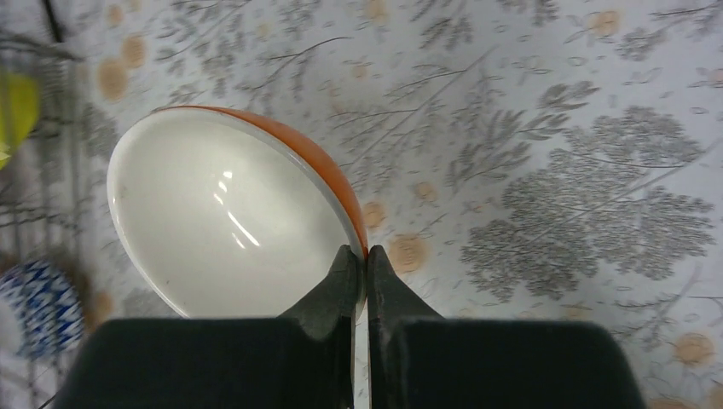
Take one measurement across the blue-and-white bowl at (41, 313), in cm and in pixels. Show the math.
Physical span ≈ 10.1 cm
Edges: (42, 261), (42, 357)
Apparent span = 357 − 261 = 96 px
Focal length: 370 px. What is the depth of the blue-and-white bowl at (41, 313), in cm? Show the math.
Depth = focal length × physical span / apparent span = 370 × 10.1 / 96 = 38.9 cm
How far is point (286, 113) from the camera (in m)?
0.294
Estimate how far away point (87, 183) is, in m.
0.395
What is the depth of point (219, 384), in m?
0.030
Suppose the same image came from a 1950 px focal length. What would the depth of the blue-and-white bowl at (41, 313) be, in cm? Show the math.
Depth = focal length × physical span / apparent span = 1950 × 10.1 / 96 = 205.2 cm
